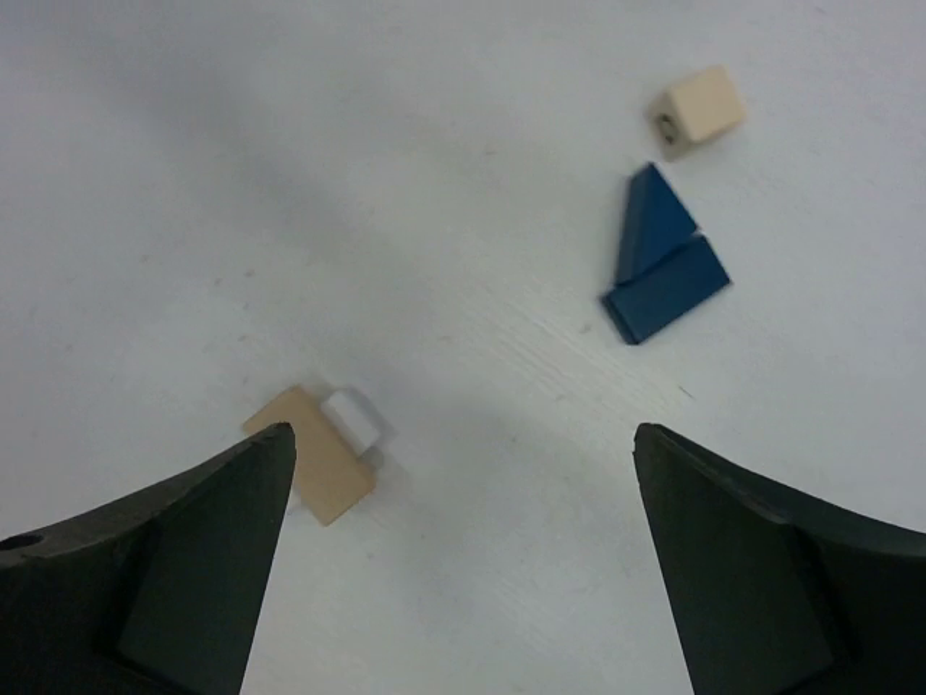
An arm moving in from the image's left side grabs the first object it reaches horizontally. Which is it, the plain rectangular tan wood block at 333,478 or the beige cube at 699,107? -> The plain rectangular tan wood block
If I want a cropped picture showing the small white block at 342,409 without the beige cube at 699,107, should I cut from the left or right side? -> Right
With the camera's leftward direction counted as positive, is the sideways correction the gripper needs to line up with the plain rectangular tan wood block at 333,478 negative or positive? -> Positive
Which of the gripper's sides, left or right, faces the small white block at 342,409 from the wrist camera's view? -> Left
